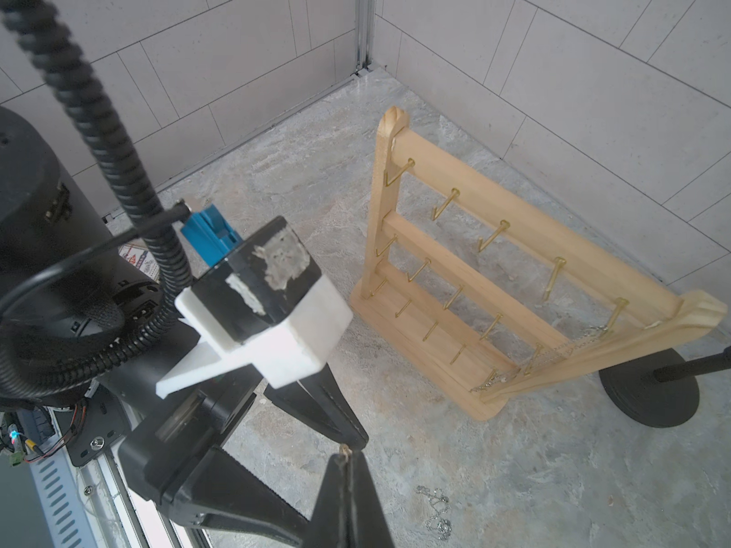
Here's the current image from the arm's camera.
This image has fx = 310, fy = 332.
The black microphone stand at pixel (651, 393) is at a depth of 42.8 cm.
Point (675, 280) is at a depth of 52.3 cm.
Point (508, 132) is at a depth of 60.9 cm.
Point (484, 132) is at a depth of 64.8 cm.
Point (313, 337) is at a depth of 10.6 cm.
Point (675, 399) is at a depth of 42.6 cm.
